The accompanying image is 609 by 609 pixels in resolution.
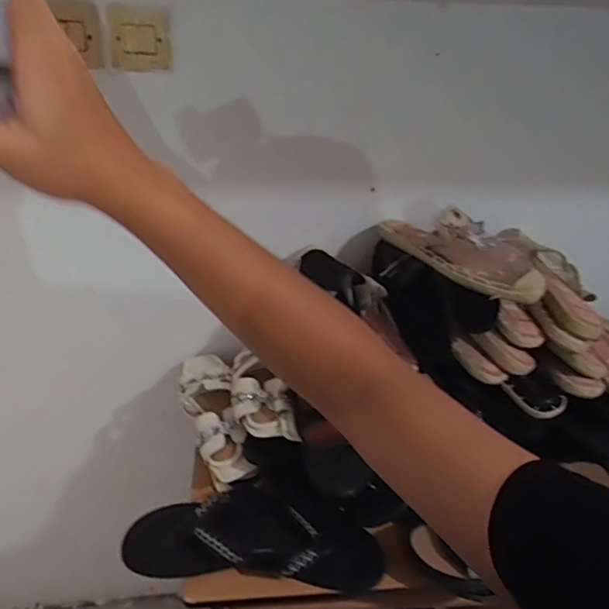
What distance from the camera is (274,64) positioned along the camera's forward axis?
31.33 inches

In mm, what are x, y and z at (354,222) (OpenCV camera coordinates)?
(88, -145, 947)

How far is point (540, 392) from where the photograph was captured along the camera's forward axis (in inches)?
30.38

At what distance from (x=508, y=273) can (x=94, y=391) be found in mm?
794

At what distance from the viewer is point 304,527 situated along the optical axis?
0.753 m

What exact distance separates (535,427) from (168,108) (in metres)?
0.721

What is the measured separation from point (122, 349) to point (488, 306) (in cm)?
65.4

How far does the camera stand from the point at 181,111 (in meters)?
0.740

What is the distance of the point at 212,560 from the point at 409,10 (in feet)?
2.640

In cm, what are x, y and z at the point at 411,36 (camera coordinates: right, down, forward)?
(15.6, -39.2, 78.2)

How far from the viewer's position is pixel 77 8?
667 millimetres

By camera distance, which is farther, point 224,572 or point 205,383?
point 205,383

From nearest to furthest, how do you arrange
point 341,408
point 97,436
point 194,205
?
point 194,205
point 341,408
point 97,436

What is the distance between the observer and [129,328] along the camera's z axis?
3.220ft

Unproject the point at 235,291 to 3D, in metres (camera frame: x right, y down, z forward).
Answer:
(-0.043, -0.008, 0.337)

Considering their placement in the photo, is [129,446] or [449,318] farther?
[129,446]

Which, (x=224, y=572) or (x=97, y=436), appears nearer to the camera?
(x=224, y=572)

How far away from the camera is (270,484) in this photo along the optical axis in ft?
2.572

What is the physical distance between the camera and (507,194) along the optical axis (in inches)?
39.50

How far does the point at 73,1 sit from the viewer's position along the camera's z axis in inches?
26.11

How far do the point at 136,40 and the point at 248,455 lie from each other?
1.942 ft

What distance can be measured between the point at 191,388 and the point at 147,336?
0.489 feet

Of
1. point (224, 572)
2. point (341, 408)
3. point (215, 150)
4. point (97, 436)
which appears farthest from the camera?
point (97, 436)
